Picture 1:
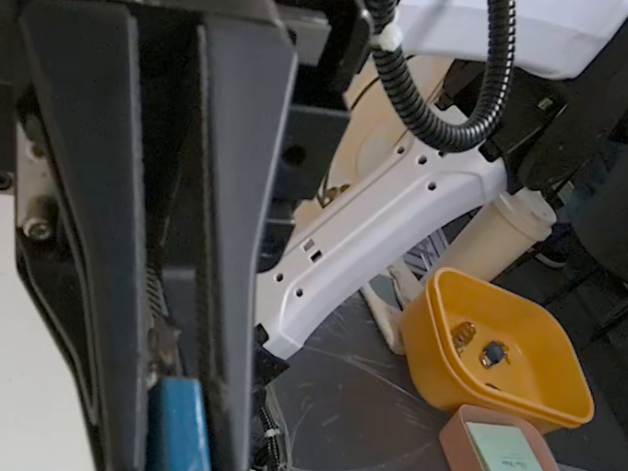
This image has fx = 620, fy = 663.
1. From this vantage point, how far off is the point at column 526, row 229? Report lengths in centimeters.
About 87.5 cm.
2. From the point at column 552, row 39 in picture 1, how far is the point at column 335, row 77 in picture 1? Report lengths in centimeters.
About 25.2 cm.
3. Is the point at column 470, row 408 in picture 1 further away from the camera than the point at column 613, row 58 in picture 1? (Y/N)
Y.
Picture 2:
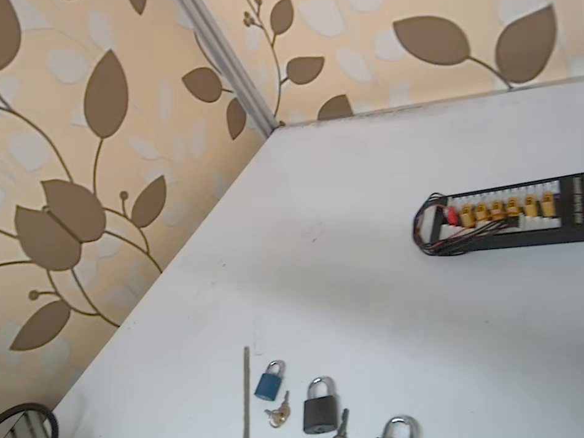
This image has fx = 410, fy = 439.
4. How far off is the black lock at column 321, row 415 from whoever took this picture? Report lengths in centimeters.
About 38.9 cm.
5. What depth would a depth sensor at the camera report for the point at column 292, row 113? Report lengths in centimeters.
About 93.7 cm.
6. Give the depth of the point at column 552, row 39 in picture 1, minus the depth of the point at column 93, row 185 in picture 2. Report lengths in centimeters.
-37.3 cm.
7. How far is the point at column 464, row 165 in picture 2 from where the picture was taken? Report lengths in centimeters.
About 54.1 cm.
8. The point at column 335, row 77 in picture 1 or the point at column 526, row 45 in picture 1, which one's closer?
The point at column 335, row 77 in picture 1.
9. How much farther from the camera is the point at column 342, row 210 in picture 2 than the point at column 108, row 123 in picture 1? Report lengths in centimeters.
51.1 cm.
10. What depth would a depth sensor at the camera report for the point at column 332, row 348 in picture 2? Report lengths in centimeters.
About 45.0 cm.
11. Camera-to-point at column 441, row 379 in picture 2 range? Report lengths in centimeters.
About 37.0 cm.
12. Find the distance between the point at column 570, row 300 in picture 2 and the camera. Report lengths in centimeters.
About 36.5 cm.
